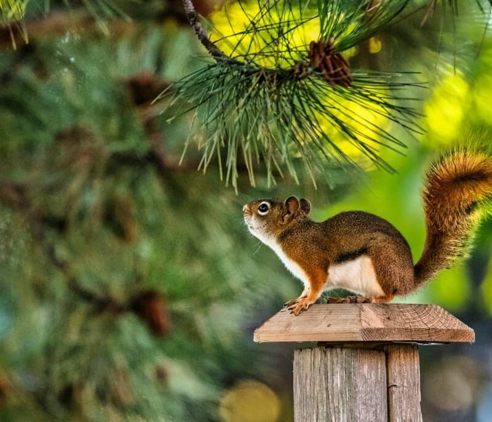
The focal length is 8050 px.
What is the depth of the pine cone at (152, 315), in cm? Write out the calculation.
Opposite edges: (135, 295), (168, 329)
Actual size ≈ 4.2 cm
Size in pixels = √((168 - 135)² + (329 - 295)²) = 47 px
Distance = focal length × actual size / size in pixels = 8050 × 4.2 / 47 = 719.4 cm
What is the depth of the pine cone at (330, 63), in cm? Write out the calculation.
Opposite edges: (310, 42), (348, 86)
Actual size ≈ 4.8 cm
Size in pixels = √((348 - 310)² + (86 - 42)²) = 58 px
Distance = focal length × actual size / size in pixels = 8050 × 4.8 / 58 = 666.2 cm
